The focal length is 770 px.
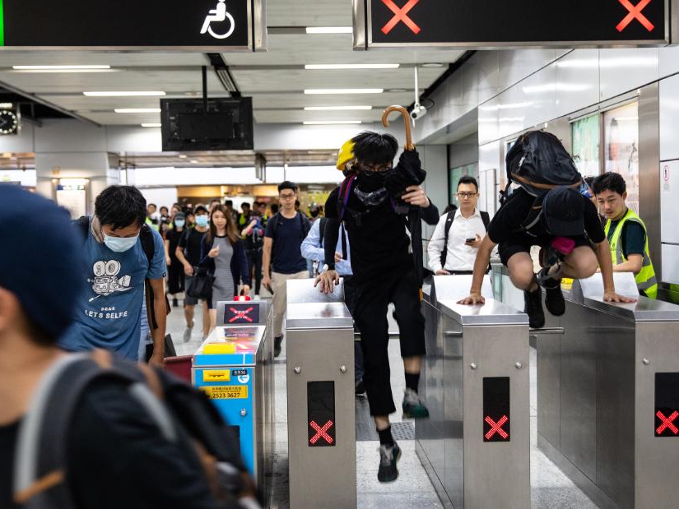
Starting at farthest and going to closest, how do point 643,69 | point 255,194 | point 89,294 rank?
point 255,194, point 643,69, point 89,294

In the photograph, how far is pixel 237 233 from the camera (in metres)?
8.59

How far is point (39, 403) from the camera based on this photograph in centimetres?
96

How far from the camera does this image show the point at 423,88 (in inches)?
604

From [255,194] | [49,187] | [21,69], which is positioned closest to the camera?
[21,69]

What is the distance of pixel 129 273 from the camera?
11.8 feet

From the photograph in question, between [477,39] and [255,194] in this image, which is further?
[255,194]

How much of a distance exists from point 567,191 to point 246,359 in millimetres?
1750

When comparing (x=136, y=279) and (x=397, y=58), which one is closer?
(x=136, y=279)

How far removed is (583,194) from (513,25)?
935 mm

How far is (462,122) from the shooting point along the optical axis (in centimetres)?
1430

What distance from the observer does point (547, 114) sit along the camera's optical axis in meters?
8.85

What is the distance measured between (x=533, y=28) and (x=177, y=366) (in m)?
2.58

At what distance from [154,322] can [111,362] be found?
10.4 feet

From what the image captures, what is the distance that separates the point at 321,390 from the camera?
377cm

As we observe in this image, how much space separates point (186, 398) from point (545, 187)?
319cm

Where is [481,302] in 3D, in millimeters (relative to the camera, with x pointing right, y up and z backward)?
(753, -253, -4114)

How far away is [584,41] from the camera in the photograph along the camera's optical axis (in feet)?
13.1

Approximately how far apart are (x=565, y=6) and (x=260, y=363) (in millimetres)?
2411

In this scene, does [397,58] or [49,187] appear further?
[49,187]

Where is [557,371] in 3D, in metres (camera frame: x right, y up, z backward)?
(1.40, -0.75, -5.02)

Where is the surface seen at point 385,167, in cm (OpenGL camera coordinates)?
(24, 45, -399)

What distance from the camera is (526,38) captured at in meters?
3.96
